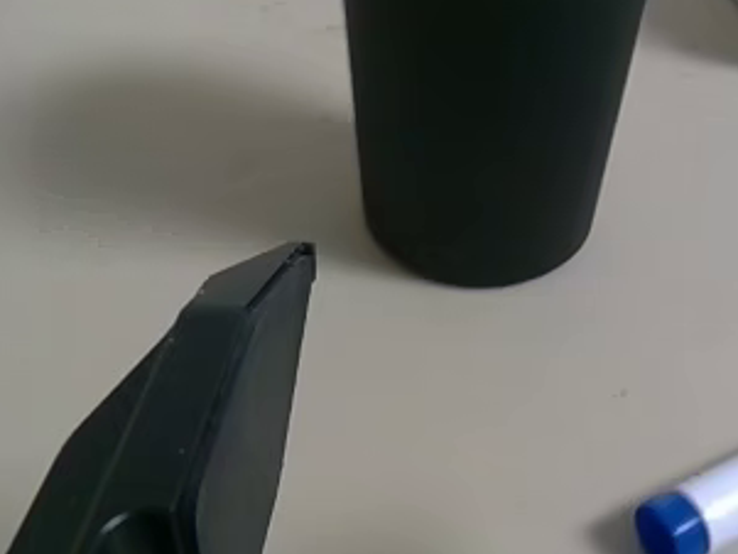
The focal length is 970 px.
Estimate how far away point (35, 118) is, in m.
0.300
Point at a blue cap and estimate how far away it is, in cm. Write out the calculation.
Pixel: (668, 523)
Opposite edges: (641, 545), (700, 516)
Apparent span = sqrt((700 - 641)^2 + (545 - 516)^2) = 66 px
Actual span: about 1.2 cm
Depth = focal length * actual span / apparent span = 970 * 1.2 / 66 = 17.6 cm
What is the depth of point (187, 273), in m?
0.243
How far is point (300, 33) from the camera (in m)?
0.349
